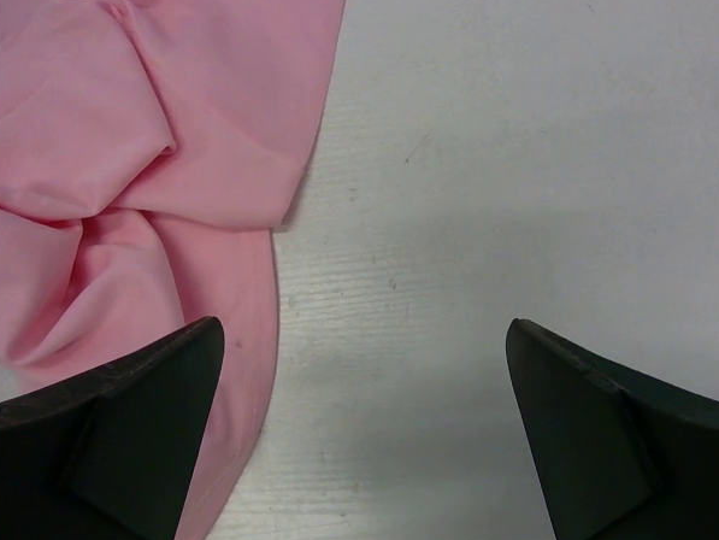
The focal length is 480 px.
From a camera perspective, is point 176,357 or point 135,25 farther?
point 135,25

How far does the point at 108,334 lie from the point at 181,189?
84 millimetres

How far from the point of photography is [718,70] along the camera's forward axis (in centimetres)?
25.2

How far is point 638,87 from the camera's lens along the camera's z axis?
0.254m

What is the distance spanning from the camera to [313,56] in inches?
10.69

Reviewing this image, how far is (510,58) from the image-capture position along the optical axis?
0.262 m

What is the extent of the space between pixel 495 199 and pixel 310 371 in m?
0.132

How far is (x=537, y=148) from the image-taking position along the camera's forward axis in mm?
252

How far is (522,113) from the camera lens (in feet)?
0.841

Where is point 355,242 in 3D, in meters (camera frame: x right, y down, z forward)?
(-0.002, -0.014, 0.251)

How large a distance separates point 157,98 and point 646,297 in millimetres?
286

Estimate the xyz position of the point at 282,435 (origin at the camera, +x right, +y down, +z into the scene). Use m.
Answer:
(-0.038, 0.082, 0.237)

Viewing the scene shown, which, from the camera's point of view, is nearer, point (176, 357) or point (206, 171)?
point (176, 357)

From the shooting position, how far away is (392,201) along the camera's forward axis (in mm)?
253

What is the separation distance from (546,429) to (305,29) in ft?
0.831

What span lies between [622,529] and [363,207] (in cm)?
19.5

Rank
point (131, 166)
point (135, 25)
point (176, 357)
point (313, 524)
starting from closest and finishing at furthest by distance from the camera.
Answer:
point (176, 357) → point (313, 524) → point (131, 166) → point (135, 25)

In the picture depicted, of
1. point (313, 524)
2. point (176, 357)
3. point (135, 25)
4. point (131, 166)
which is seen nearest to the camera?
point (176, 357)

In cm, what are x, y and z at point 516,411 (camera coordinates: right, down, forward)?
(7.6, 6.9, 23.0)

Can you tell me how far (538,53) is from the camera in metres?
0.262

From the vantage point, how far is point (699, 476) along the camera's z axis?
0.061m

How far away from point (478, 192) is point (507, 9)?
113 millimetres

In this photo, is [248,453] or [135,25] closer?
[248,453]
